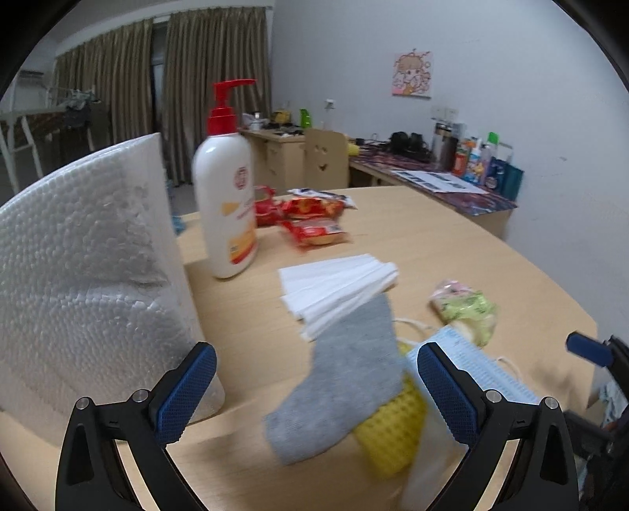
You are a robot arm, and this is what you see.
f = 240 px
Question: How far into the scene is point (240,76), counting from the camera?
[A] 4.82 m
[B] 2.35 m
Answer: B

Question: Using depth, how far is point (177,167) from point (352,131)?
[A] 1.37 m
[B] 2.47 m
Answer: B

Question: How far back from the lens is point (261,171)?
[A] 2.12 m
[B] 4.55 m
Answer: A

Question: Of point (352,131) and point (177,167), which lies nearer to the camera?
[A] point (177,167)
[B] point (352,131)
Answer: B

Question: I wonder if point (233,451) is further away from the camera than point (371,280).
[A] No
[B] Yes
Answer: A

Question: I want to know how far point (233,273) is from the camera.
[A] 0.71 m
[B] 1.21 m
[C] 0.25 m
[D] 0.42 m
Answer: C

